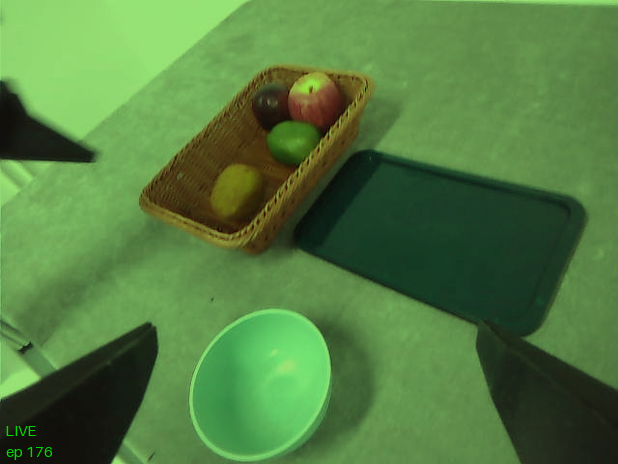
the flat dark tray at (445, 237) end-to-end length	27 cm
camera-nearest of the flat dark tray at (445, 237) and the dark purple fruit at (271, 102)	the flat dark tray
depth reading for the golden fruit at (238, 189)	51 cm
